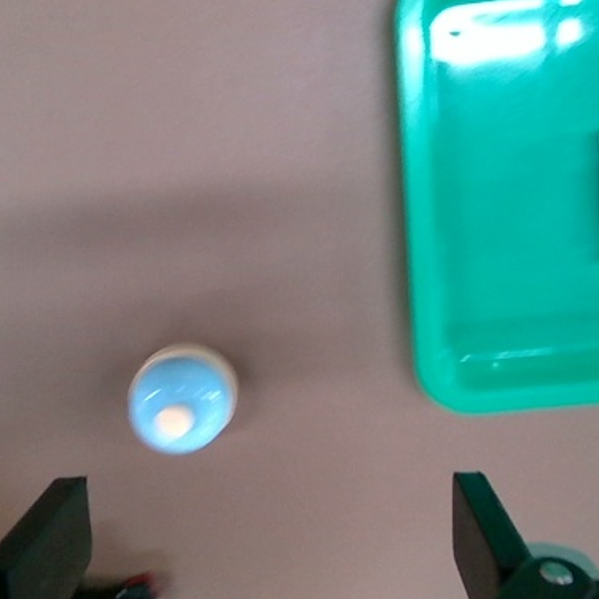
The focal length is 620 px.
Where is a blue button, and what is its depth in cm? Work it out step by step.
Location: (180, 397)
Edges: (183, 344), (183, 453)
Apparent span = 453 - 344 = 109 px
Real span: about 6.4 cm
Distance = focal length * real span / apparent span = 620 * 6.4 / 109 = 36.4 cm
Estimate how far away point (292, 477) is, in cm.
41.1
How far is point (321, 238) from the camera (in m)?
0.375
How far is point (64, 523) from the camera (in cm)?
13.4
